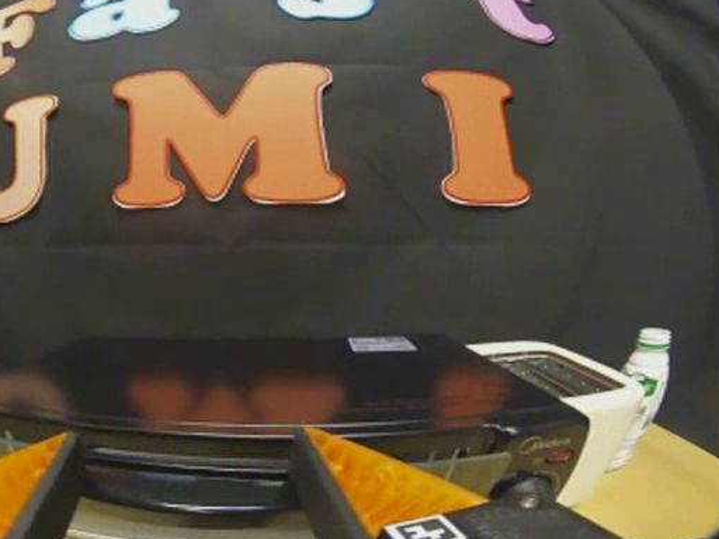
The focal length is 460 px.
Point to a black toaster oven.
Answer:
(260,392)

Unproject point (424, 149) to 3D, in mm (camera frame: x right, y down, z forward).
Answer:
(115, -215, 717)

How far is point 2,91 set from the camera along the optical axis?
0.598m

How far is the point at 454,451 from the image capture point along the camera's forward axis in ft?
0.665

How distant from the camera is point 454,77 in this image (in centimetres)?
72.0

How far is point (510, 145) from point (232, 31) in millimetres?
512

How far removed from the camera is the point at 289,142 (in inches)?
26.85

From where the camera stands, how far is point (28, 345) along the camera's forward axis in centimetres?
63.9

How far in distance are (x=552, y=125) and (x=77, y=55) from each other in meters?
0.859

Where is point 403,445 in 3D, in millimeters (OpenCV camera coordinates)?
(26, 90, 197)

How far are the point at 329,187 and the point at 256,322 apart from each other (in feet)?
0.864

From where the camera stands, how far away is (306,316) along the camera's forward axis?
27.75 inches

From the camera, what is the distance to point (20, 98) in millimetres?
606

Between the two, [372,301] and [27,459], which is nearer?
[27,459]

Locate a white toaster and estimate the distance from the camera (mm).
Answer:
(562,378), 453 mm

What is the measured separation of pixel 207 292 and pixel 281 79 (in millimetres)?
411

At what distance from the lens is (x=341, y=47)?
2.266 feet

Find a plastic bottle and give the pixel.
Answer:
(646,378)
